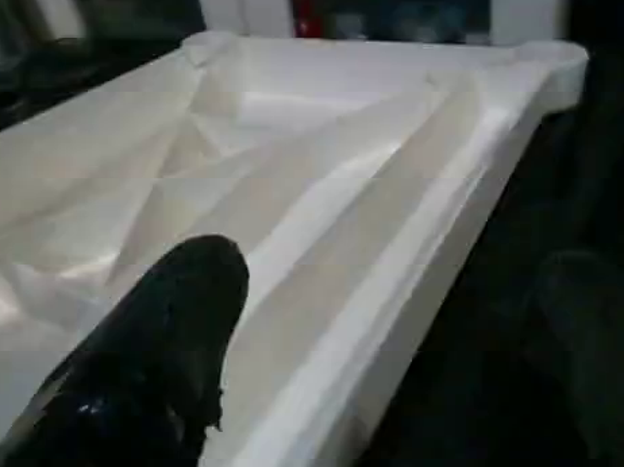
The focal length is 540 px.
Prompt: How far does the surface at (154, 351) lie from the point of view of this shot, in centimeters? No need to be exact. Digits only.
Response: 7

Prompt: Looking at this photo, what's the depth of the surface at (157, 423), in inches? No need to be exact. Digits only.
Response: 3

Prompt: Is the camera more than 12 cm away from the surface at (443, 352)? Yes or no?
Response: yes

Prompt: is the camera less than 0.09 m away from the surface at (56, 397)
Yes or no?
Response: yes

